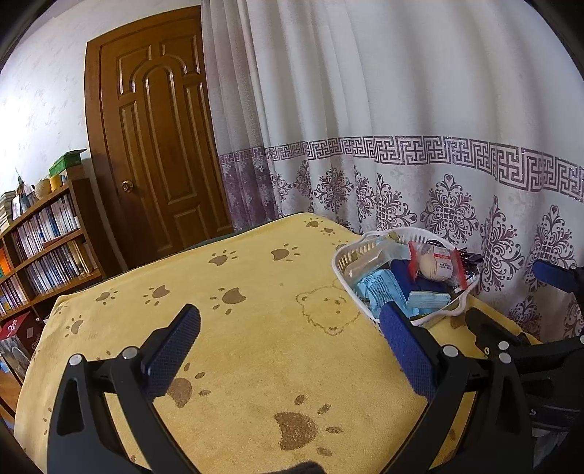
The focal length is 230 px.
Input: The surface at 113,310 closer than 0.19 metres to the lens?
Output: no
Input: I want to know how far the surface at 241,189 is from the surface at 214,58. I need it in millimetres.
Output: My estimate is 702 millimetres.
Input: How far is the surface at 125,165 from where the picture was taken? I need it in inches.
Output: Estimated at 39.3 inches.
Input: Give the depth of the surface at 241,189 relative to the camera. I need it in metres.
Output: I'd say 1.024 metres.
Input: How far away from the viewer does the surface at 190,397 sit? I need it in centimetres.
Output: 19.3 centimetres or so.
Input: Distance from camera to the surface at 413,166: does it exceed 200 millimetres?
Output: yes
